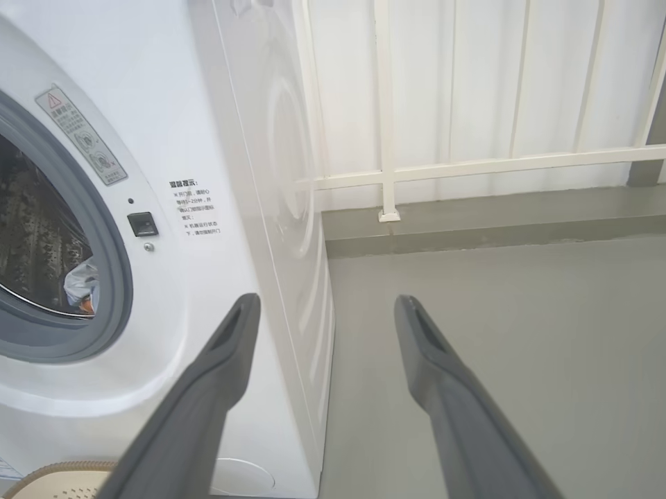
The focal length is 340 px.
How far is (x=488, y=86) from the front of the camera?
0.871 m

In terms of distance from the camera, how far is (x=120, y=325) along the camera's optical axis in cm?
33.5

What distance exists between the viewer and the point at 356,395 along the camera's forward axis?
0.613m

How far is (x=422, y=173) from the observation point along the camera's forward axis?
0.958 m

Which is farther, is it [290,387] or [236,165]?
[290,387]

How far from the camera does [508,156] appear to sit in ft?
3.145

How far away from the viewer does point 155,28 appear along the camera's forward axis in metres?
0.192

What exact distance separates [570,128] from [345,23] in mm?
653

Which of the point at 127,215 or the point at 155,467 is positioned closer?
the point at 155,467

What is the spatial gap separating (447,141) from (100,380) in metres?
0.931

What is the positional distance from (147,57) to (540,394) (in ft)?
2.259

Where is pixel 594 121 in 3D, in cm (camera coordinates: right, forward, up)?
(69.6, 91.0, 34.2)

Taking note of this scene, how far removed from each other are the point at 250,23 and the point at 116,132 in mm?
141

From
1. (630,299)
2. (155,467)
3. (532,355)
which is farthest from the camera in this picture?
(630,299)

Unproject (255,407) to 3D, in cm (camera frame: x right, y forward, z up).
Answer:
(-8.1, 35.2, -16.5)

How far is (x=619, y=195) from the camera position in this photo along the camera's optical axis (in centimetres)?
99.4

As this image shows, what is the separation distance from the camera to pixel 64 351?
0.357 m

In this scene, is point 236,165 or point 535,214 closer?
point 236,165

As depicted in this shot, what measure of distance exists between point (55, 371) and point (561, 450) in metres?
0.680

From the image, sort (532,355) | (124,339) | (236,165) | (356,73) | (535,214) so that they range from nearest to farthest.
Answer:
(236,165), (124,339), (532,355), (356,73), (535,214)

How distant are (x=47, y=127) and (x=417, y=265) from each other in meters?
0.831

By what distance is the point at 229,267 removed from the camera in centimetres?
27.0

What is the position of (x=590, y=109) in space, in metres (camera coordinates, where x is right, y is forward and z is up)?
(0.666, 0.883, 0.363)
